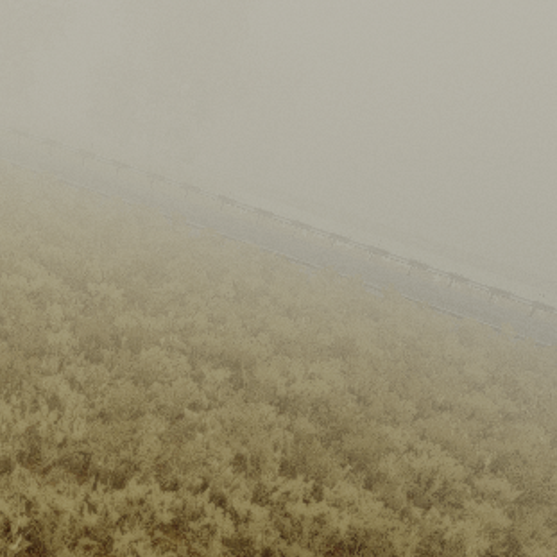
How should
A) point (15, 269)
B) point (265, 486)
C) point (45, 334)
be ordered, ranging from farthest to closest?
point (15, 269) > point (45, 334) > point (265, 486)

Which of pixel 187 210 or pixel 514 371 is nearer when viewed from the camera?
pixel 514 371

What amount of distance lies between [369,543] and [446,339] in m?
11.4

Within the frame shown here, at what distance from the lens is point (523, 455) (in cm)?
957

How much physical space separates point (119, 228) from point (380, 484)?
11695 mm

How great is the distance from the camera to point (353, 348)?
12413 millimetres

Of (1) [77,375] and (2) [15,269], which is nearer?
(1) [77,375]

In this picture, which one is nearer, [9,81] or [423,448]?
[423,448]

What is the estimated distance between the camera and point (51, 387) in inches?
247

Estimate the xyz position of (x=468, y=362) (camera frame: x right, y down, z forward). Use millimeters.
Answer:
(4557, 2203, 15267)

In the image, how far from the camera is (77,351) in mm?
7802

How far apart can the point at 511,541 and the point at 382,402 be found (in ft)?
9.01

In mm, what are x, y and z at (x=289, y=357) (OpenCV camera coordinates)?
(140, 1562, 11182)

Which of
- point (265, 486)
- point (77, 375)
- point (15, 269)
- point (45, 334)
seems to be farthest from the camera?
point (15, 269)

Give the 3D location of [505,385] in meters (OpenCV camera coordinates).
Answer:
(4.85, 2.47, 13.60)

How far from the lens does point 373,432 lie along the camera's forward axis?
27.1ft

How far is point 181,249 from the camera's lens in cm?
1612

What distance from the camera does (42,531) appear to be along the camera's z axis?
411 centimetres
